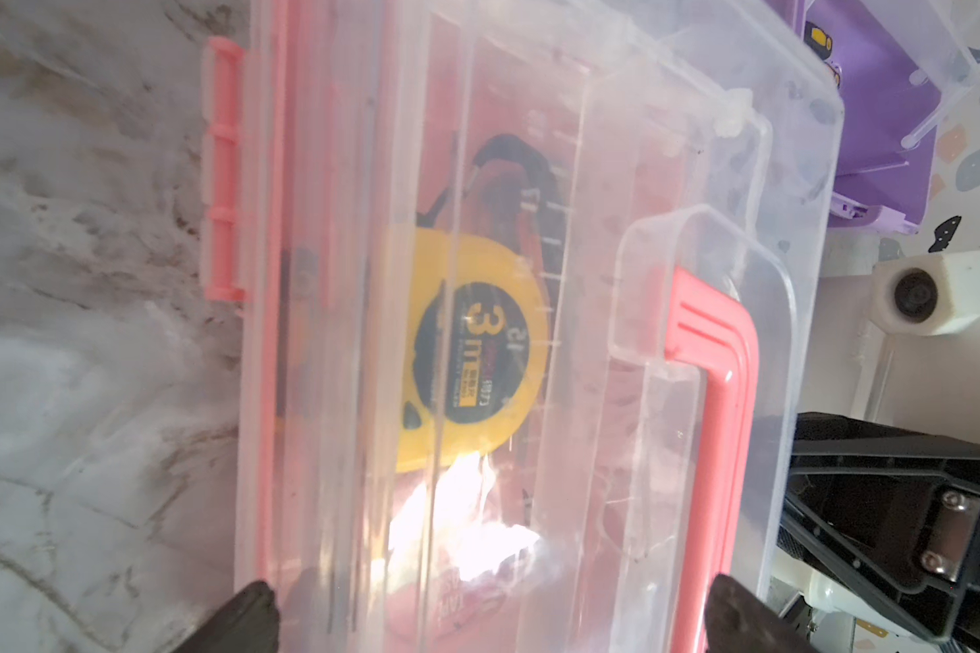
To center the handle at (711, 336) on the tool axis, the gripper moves 6.3 cm to the right and 3.3 cm up.
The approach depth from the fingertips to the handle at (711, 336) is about 5.2 cm.
